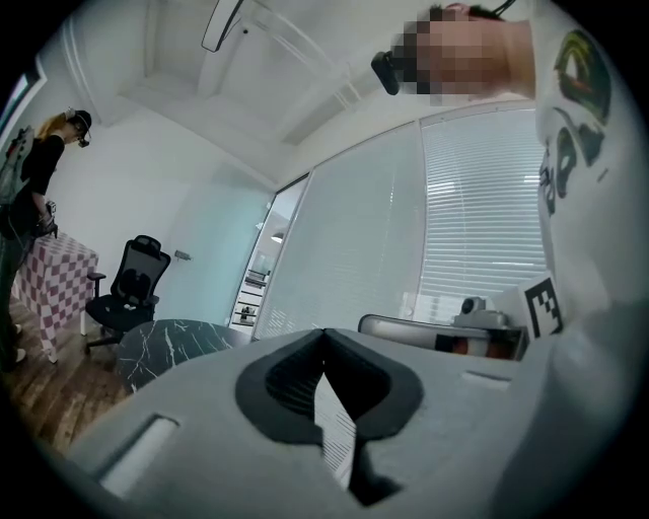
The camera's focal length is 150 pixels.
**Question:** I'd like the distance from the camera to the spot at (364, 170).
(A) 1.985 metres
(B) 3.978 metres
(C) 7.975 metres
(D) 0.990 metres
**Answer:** (D) 0.990 metres

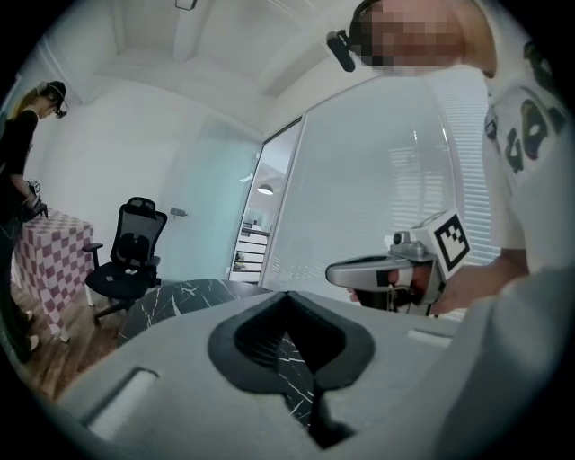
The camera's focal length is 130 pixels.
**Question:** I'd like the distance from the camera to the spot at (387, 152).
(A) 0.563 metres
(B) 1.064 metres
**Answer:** (A) 0.563 metres

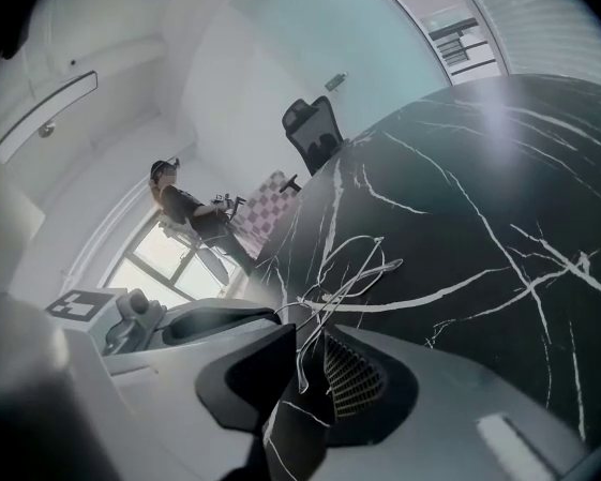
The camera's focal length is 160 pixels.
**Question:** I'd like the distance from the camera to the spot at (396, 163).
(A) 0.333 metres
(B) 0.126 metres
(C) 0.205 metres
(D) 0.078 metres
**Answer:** (C) 0.205 metres

